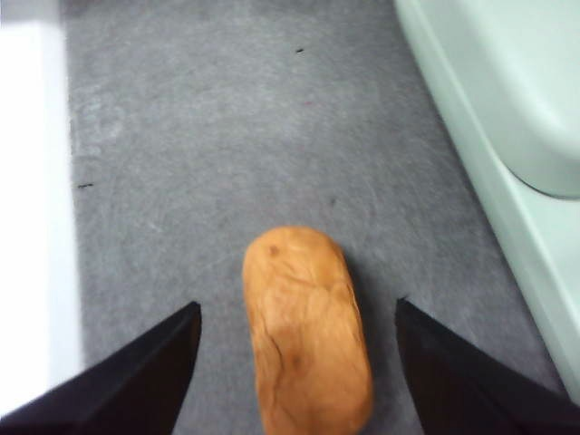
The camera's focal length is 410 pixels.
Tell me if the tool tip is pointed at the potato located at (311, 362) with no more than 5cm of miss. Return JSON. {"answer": true}
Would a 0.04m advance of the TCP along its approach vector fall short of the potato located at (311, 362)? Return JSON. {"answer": false}
